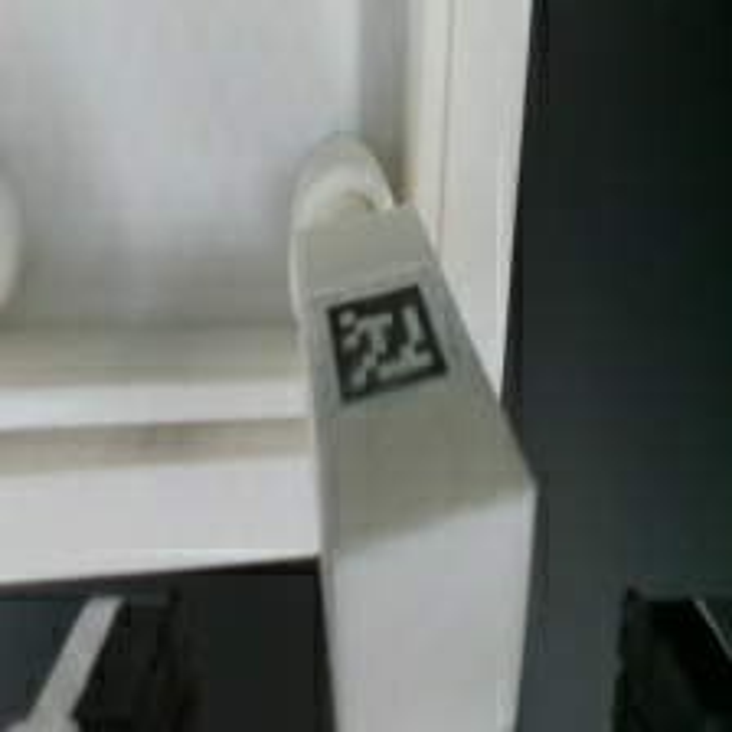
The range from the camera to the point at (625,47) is seventeen centimetres.
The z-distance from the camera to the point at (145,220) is sixteen centimetres.
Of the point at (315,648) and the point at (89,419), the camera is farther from the point at (315,648).
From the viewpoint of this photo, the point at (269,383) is fifteen centimetres away.
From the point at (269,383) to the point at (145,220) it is five centimetres.
